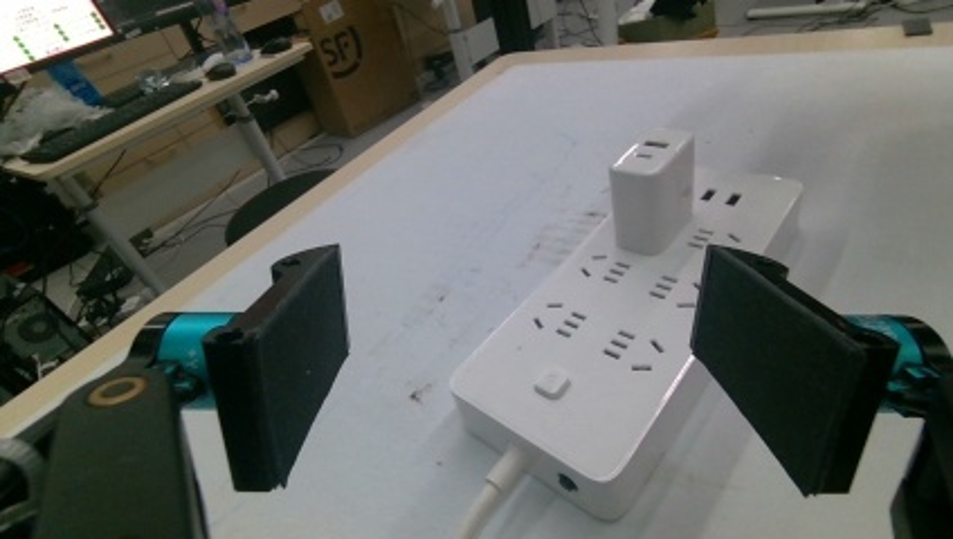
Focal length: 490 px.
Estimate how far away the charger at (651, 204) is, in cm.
25.5
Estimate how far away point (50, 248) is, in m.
2.104
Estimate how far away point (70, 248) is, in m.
2.161
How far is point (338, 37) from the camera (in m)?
2.354
